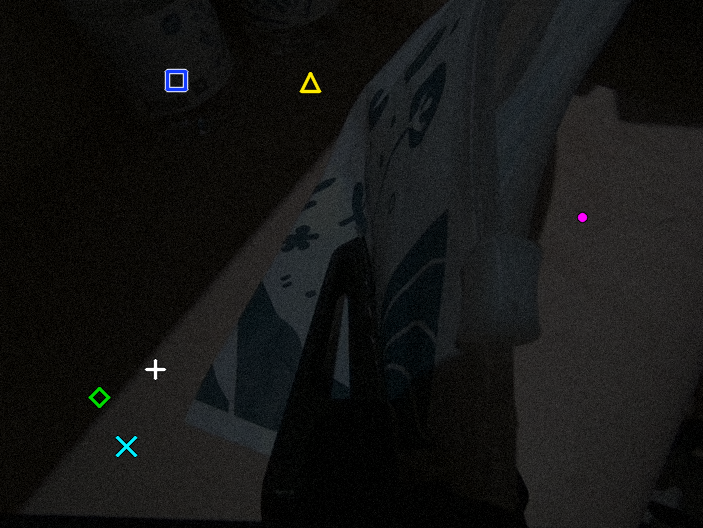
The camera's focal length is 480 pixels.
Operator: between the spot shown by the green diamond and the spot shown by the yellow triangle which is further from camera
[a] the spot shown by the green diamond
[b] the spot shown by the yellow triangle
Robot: [b]
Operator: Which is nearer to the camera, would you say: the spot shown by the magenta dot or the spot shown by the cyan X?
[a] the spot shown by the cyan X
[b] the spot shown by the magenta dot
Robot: [a]
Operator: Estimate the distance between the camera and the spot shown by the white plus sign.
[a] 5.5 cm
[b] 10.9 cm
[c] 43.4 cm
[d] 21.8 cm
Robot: [d]
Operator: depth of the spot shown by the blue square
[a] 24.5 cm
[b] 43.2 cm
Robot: [a]
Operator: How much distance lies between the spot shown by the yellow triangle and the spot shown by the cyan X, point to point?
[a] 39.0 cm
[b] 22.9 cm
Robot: [b]
